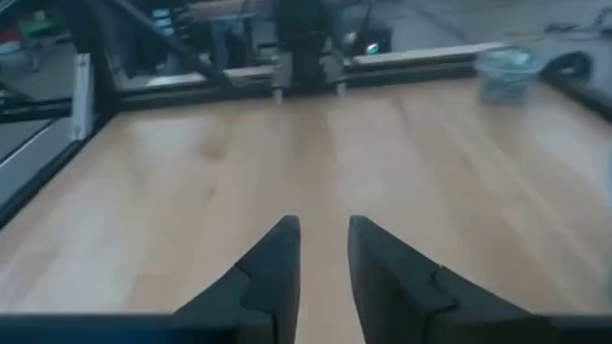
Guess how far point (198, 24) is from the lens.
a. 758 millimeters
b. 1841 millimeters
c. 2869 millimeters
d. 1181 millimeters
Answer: b
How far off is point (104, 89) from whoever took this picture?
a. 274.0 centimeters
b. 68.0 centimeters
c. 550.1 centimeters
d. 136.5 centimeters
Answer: b
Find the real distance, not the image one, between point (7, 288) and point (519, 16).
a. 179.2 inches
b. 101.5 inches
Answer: a
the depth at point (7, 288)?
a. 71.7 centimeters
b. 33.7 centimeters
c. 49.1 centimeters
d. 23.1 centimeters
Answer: b
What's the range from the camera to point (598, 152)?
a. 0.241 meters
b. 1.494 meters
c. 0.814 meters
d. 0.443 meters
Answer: d
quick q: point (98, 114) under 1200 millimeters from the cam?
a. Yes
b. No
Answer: a
